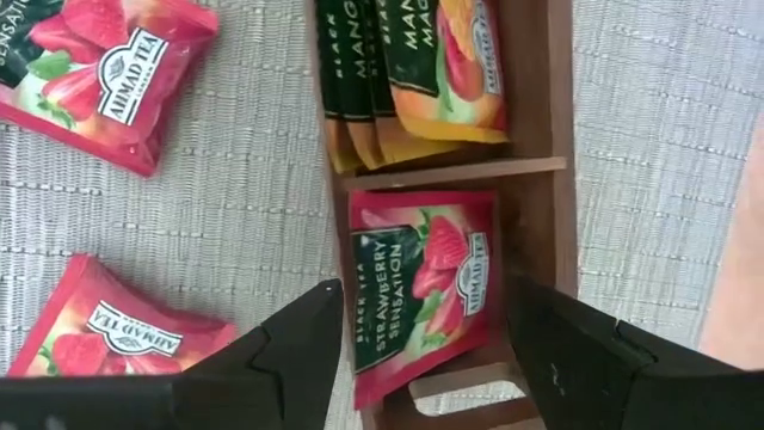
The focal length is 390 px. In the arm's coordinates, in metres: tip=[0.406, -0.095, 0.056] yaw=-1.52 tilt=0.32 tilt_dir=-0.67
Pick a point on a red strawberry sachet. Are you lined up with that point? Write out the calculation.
Red strawberry sachet: at (417, 287)
Spot straight below the gripper: (412, 278)
Offset right in the picture ≈ 0.002 m
Offset up in the picture ≈ -0.003 m
Picture right, in the arm's axes = (cos(yaw), sin(yaw)) = (cos(-1.52), sin(-1.52)) = (0.051, -0.999)
Picture up, in the arm's axes = (-sin(yaw), cos(yaw)) = (0.999, 0.051)
Move = offset right × picture right + offset up × picture up = 0.002 × (0.051, -0.999) + (-0.003) × (0.999, 0.051) = (-0.003, -0.002) m
Goal = tip + move = (0.406, -0.095) + (-0.003, -0.002) = (0.403, -0.097) m
Length of the move = √((-0.003)² + (-0.002)²) = 0.004 m
Lined up (within 0.02 m)? 0.004 < 0.02, so yes
